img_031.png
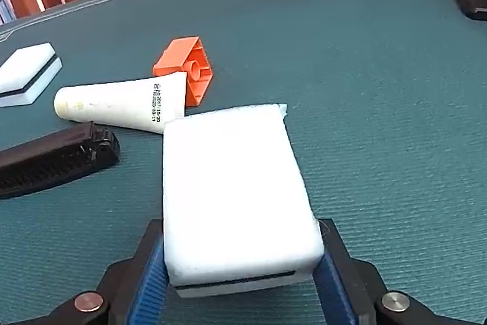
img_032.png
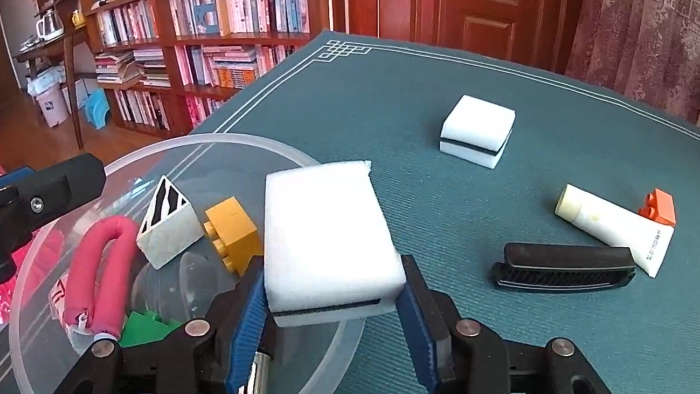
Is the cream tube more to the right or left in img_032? right
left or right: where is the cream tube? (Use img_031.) left
